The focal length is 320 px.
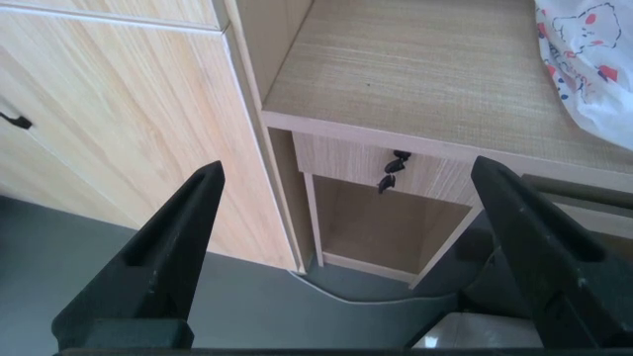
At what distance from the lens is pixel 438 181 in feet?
1.487

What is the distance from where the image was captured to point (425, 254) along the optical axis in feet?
2.688

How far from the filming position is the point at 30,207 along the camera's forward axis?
1.257m

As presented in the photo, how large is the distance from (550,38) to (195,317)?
3.480 ft

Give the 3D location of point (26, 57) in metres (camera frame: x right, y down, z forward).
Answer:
(-0.355, -0.155, 0.393)

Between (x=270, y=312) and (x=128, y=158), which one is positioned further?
(x=270, y=312)

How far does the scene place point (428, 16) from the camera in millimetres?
481

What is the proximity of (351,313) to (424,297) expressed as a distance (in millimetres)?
228

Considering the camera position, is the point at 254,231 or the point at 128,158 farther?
the point at 254,231

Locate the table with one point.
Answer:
[416,59]

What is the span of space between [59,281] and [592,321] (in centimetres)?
142.5

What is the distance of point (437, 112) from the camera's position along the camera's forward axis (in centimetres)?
38.3

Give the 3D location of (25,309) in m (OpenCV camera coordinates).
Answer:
(-0.953, 0.414, 1.053)

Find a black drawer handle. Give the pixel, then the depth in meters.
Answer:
[393,170], 0.412 meters

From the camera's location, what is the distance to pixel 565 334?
0.261 ft

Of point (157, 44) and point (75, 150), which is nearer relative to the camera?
point (157, 44)

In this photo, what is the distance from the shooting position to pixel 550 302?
0.278 feet

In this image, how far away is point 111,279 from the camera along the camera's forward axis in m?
0.077

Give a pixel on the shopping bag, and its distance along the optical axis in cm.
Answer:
(593, 68), 33.4 cm

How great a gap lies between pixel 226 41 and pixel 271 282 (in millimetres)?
841
